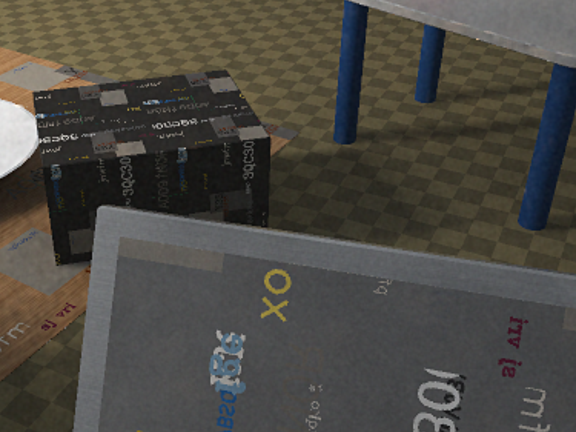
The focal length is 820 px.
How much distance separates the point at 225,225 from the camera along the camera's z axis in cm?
25.7

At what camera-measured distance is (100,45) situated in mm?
846

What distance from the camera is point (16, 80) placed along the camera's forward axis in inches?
30.15

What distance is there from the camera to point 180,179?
1.711 ft

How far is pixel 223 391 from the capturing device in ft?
0.853

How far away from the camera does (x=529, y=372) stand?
0.808 feet

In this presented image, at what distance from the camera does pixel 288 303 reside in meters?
0.255
